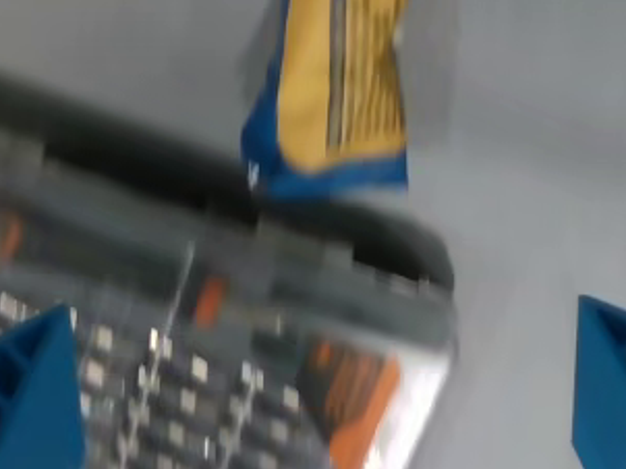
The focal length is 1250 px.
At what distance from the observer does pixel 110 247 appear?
311mm

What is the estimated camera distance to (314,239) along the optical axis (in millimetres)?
316

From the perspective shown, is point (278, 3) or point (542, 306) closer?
point (278, 3)

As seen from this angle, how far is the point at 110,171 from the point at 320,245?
56mm

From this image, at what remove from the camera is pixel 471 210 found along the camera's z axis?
32.5cm

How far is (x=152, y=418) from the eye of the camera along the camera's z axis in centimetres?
32.4

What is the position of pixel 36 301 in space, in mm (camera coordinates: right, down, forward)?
(-69, 17, 313)

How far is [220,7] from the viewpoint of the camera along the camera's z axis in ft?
1.010

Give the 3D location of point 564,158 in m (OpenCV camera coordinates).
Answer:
(0.064, -0.019, 0.320)

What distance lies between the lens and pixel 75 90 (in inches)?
12.40

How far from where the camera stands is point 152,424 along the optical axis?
0.325m

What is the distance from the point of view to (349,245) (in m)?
0.316

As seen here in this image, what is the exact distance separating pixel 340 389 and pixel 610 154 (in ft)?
0.298

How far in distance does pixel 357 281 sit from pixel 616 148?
74mm

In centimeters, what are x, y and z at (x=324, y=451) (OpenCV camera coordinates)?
(0.3, 5.6, 32.3)

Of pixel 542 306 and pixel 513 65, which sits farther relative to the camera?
pixel 542 306

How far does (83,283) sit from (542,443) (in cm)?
13.5

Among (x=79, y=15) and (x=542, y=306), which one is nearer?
(x=79, y=15)

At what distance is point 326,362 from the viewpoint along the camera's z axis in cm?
31.6

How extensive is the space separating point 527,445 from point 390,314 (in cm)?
6.6

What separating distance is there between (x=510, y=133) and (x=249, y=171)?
2.72 inches
